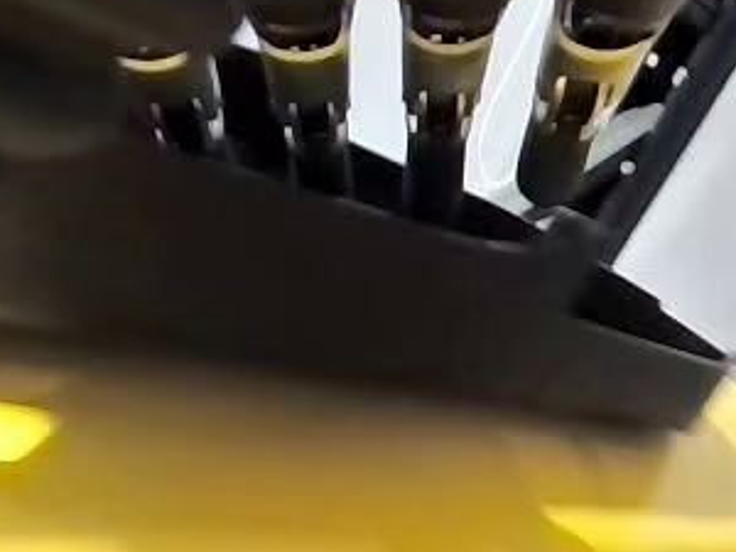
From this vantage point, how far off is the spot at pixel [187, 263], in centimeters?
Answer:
Roughly 10.4 cm.
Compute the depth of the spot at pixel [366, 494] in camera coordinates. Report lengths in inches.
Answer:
That's 4.3 in.
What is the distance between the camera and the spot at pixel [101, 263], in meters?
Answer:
Around 0.099 m.
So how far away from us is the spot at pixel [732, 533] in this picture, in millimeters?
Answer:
Depth: 151 mm.
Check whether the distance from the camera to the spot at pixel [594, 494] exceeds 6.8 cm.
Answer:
Yes
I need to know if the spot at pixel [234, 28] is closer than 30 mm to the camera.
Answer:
No
